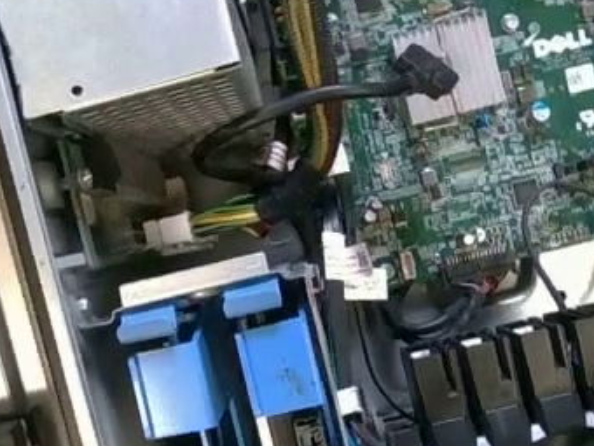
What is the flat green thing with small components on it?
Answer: A circuit board
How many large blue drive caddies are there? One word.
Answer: Two
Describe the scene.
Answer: This is the inside of an open computer, with a silver metal box at the upper left and a green circuit board at the upper right. Black cables and bundled coloured wires run between them. Blue plastic holders sit at the lower left, and a row of black plastic parts is at the lower right.
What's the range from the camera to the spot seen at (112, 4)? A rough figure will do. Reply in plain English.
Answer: I'd say 19 centimetres.
